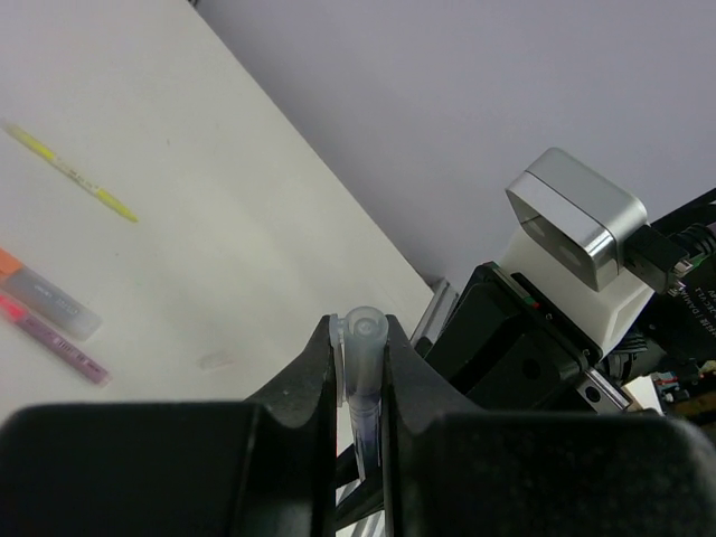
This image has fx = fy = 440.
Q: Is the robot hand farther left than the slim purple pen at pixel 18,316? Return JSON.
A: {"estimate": false}
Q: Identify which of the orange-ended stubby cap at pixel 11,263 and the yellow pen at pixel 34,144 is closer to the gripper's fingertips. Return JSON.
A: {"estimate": "orange-ended stubby cap"}
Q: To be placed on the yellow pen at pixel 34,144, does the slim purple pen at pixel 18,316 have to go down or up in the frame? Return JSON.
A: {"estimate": "up"}
